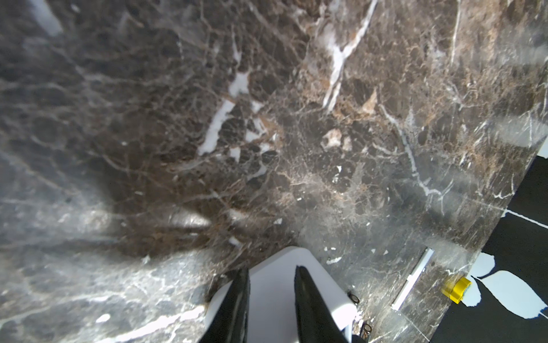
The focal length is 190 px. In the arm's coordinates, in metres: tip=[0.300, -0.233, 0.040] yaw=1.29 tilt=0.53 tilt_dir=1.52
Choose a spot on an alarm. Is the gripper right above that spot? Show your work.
Alarm: at (272, 296)
Spot straight below the gripper: (249, 243)
Error right in the picture ≈ 0.000 m
Error up in the picture ≈ -0.010 m
Picture right, in the arm's axes = (cos(yaw), sin(yaw)) = (cos(1.29), sin(1.29)) = (0.277, 0.961)
Picture up, in the arm's axes = (-sin(yaw), cos(yaw)) = (-0.961, 0.277)
Move = error right * picture right + error up * picture up = 0.000 * (0.277, 0.961) + (-0.010) * (-0.961, 0.277) = (0.010, -0.003) m
Goal = tip + move = (0.300, -0.233) + (0.010, -0.003) = (0.310, -0.236) m
Length of the move = sqrt(0.010^2 + (-0.003)^2) = 0.010 m
Lined up (within 0.02 m)? 0.010 < 0.02, so yes
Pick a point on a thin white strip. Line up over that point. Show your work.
Thin white strip: at (412, 278)
Spot straight below the gripper: (249, 243)
Error right in the picture ≈ 0.240 m
Error up in the picture ≈ -0.154 m
Picture right, in the arm's axes = (cos(yaw), sin(yaw)) = (cos(1.29), sin(1.29)) = (0.277, 0.961)
Picture up, in the arm's axes = (-sin(yaw), cos(yaw)) = (-0.961, 0.277)
Move = error right * picture right + error up * picture up = 0.240 * (0.277, 0.961) + (-0.154) * (-0.961, 0.277) = (0.214, 0.188) m
Goal = tip + move = (0.300, -0.233) + (0.214, 0.188) = (0.514, -0.045) m
Length of the move = sqrt(0.214^2 + 0.188^2) = 0.285 m
Lined up to begin with (within 0.02 m)? 0.285 >= 0.02, so no
